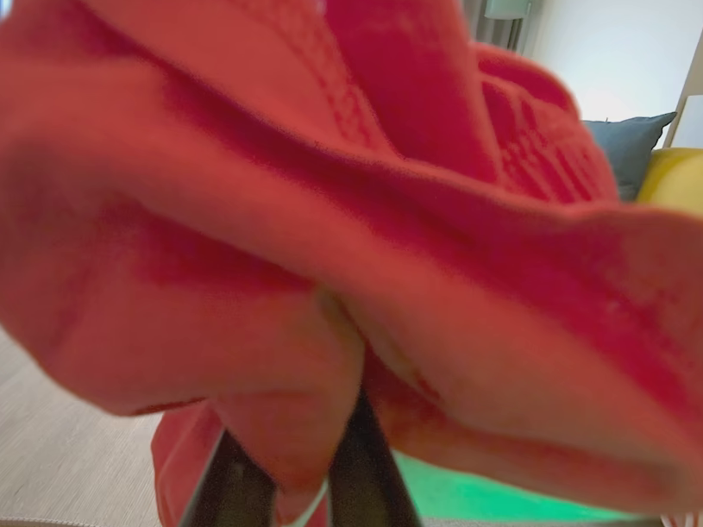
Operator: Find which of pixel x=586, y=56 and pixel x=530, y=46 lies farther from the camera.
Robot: pixel x=530, y=46
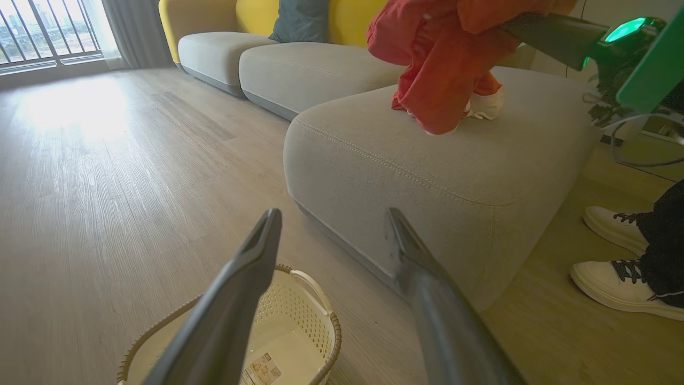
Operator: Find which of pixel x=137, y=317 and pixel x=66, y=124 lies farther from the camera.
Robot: pixel x=66, y=124
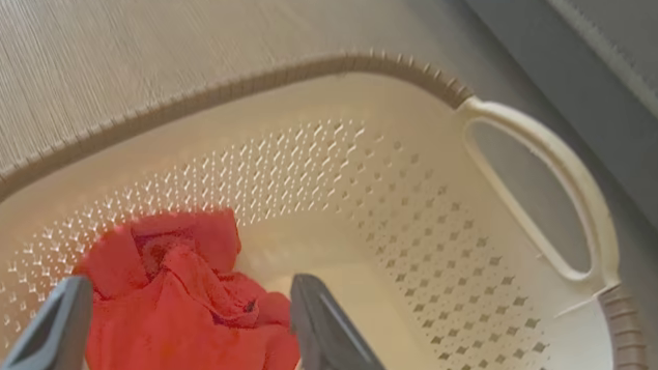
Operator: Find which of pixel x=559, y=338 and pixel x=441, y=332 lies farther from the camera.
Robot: pixel x=441, y=332
